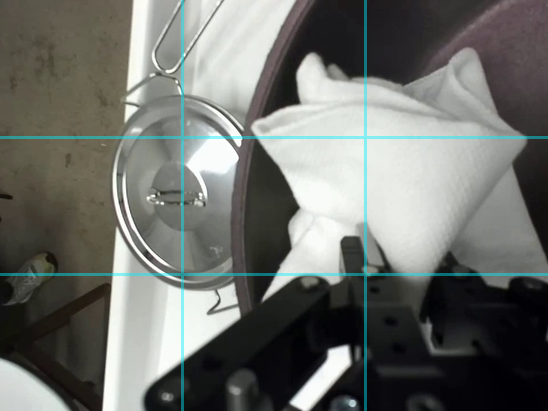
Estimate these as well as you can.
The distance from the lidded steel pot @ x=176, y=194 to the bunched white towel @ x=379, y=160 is 0.121m.
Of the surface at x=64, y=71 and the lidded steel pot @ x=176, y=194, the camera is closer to the lidded steel pot @ x=176, y=194.
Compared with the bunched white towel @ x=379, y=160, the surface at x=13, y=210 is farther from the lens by 1.723m.
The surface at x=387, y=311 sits 0.101m from the camera.
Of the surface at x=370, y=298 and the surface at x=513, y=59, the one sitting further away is the surface at x=513, y=59.
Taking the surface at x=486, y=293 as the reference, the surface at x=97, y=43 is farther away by 1.323m.
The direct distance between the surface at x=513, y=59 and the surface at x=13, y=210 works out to 2.076m.
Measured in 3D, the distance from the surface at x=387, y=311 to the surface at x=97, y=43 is 1.570m.
